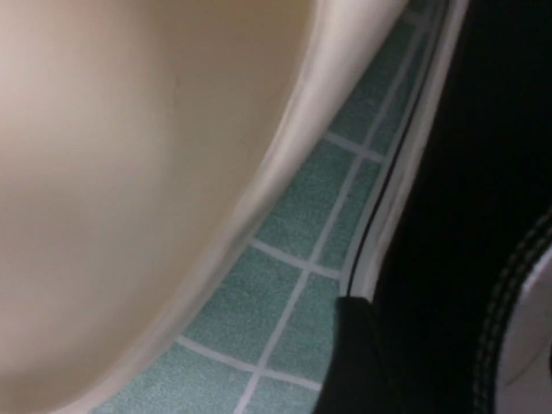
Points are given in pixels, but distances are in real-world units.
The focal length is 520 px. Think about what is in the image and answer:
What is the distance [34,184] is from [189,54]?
0.05 meters

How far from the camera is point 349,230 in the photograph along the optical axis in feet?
0.57

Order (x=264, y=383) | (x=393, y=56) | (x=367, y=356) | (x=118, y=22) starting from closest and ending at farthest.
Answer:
1. (x=367, y=356)
2. (x=118, y=22)
3. (x=393, y=56)
4. (x=264, y=383)

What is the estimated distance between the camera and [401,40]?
0.522 ft

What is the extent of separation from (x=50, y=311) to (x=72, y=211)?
30 mm

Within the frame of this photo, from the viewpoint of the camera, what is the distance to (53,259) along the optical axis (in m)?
0.14

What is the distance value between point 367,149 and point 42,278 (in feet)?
0.34

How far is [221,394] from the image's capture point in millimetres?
181

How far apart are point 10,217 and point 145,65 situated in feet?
0.18

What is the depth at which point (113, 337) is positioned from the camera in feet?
0.47

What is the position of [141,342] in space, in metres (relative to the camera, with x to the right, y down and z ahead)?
(-0.037, 0.038, 0.143)

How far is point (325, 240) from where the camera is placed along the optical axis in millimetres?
173

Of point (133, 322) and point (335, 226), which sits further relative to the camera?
point (335, 226)

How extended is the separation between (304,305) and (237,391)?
39 mm

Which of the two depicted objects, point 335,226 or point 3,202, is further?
point 335,226

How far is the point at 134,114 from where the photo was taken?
0.13 m

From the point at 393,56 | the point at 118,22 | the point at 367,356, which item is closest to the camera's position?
the point at 367,356

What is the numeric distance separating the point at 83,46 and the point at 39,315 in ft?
0.24

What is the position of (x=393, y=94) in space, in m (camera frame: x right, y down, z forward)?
(0.036, -0.035, 0.164)

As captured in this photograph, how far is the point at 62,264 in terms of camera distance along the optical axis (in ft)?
0.46

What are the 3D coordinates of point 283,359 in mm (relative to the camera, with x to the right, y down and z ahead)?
(2, 53, 181)

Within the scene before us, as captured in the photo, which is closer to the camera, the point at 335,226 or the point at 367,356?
the point at 367,356

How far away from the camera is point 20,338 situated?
0.470 ft
